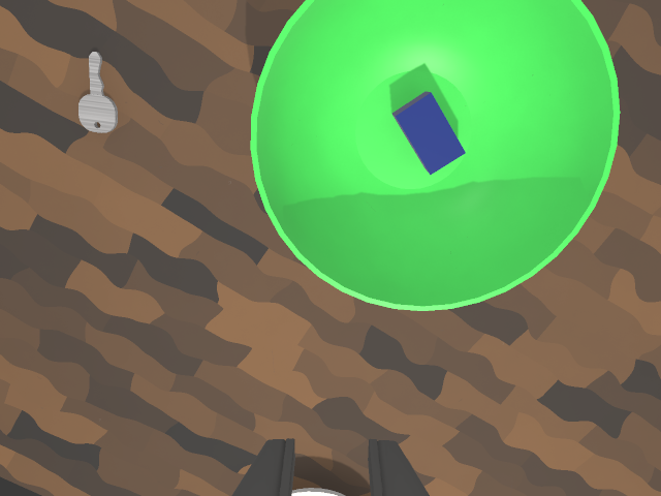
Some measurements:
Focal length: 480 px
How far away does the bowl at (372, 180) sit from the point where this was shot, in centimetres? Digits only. 31
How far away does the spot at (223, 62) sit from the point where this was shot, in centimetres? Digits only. 30
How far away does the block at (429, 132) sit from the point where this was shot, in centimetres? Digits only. 28
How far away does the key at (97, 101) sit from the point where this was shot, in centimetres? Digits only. 30
